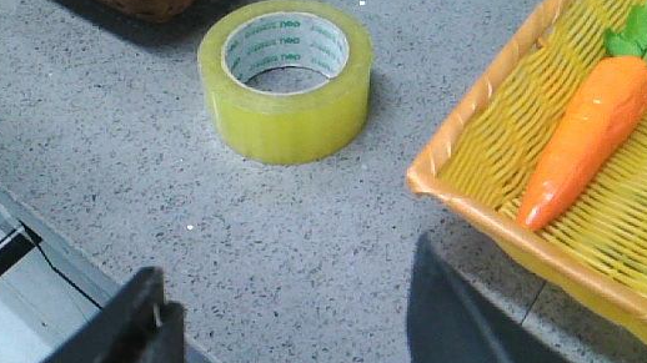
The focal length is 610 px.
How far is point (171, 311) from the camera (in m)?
0.11
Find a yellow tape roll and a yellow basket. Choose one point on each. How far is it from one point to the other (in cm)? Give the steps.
Yellow tape roll: at (297, 127), depth ≈ 36.8 cm
Yellow basket: at (611, 250), depth ≈ 33.0 cm
Gap across the image ≈ 17.8 cm
Depth gap = 36.8 - 33.0 = 3.8 cm
Distance = √(gap across the image² + depth gap²) = √(17.8² + 3.8²) = 18.2 cm
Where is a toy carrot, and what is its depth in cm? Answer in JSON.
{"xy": [611, 100], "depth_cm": 35.5}
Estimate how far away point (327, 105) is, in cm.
36.2
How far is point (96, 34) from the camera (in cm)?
49.1
